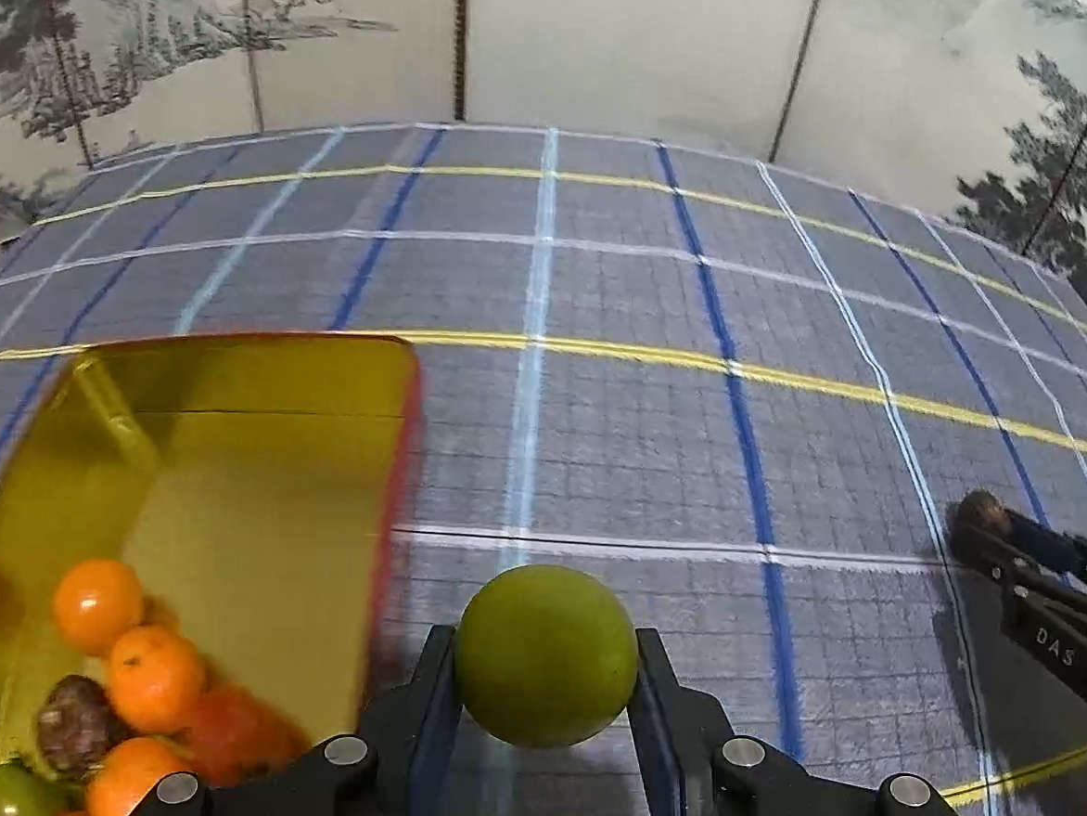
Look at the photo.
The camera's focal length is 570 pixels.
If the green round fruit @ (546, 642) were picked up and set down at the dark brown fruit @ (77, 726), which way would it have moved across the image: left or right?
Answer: Left
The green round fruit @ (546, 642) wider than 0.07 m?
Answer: No
